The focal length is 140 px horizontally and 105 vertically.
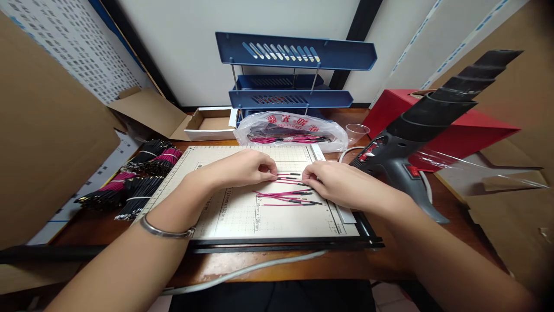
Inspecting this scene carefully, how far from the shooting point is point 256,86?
1.783 feet

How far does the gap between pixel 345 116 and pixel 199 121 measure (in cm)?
63.3

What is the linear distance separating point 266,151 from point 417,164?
388mm

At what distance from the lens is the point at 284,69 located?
504 millimetres

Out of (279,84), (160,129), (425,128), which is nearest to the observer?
(425,128)

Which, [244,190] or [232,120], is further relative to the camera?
[232,120]

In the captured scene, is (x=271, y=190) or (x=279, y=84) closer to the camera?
(x=271, y=190)

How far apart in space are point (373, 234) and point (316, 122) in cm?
34.8

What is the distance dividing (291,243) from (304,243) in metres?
0.018

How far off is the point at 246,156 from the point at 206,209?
0.130m

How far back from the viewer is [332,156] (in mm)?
396

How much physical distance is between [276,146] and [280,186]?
0.142m

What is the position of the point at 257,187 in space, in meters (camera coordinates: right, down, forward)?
(-0.027, 0.072, 0.251)

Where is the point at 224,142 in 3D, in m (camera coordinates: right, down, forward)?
(-0.149, -0.058, 0.432)

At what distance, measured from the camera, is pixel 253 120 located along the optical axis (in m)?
0.362

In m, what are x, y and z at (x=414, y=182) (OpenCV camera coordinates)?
(0.241, 0.058, 0.233)

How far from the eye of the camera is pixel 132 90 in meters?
0.388

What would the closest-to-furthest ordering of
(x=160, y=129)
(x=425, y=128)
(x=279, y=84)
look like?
(x=425, y=128) < (x=160, y=129) < (x=279, y=84)

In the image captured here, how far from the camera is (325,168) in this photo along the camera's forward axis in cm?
19.6

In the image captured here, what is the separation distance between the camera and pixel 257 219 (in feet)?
0.679

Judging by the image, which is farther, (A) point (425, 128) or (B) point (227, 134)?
(B) point (227, 134)

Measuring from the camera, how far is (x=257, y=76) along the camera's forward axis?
0.519 metres

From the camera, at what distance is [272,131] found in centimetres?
46.1
